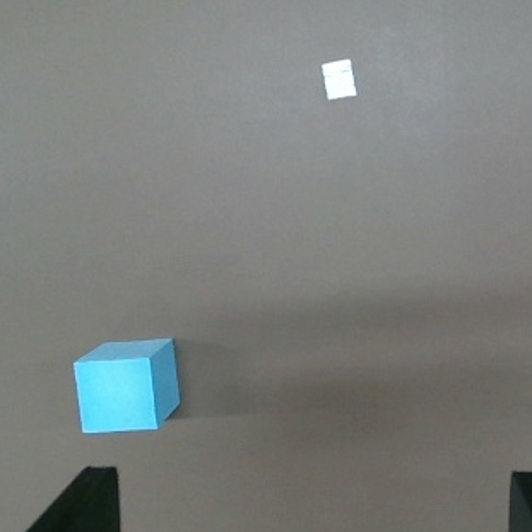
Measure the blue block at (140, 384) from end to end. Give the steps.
Real size: about 7.9 cm
Edges: (77, 389), (176, 382)
Size in the image = sqrt((176 - 77)^2 + (389 - 382)^2) = 99 px
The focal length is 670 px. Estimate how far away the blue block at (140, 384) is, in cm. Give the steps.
Distance = focal length * real size / size in the image = 670 * 7.9 / 99 = 53.5 cm
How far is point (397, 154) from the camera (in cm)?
54.9
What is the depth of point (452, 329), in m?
0.568
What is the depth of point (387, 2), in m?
0.532
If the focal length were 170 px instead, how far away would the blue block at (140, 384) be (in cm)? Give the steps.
Distance = focal length * real size / size in the image = 170 * 7.9 / 99 = 13.6 cm
